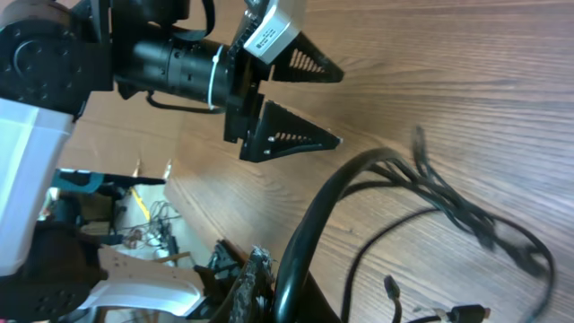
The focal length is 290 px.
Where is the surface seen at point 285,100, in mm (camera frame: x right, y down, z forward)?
(3, -132, 650)

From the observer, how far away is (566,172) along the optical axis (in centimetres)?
31.8

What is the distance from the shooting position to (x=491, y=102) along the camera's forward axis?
0.38m

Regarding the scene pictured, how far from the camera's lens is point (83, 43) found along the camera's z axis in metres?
0.21

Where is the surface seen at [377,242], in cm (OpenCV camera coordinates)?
(14.6, 13.0, 45.7)

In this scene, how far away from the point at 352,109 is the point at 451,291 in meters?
0.31

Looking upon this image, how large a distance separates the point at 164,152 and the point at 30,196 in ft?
2.55

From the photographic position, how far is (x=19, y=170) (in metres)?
0.23

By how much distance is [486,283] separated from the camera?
0.35 m

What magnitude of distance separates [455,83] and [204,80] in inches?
13.82

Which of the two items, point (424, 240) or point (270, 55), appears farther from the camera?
point (424, 240)

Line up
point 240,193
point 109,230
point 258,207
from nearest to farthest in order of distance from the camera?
point 258,207, point 240,193, point 109,230

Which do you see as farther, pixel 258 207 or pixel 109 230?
pixel 109 230

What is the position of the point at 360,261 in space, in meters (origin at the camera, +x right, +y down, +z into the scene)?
(0.123, 0.165, 0.473)

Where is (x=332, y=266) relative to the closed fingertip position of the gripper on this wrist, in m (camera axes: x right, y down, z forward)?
(0.084, 0.151, 0.412)

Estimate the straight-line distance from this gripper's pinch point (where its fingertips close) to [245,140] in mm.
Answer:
181

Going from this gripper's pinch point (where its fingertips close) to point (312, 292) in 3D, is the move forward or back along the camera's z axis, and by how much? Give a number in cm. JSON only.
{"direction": "back", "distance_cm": 2.6}

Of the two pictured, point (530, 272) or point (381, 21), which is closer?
point (530, 272)

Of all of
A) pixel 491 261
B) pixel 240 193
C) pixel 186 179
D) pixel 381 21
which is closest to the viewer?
pixel 491 261

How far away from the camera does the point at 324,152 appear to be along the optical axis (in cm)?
55.4

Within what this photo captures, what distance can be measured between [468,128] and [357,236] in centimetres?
23.0

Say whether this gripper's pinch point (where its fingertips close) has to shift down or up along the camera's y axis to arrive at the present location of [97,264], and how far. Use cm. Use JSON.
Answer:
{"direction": "down", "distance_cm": 9.0}

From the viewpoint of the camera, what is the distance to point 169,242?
274.1 cm

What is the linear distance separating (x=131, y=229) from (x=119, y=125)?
308.6cm

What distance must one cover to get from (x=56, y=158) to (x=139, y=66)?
10.6cm

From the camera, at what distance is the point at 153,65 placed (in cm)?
24.3

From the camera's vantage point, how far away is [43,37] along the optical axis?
0.636 feet
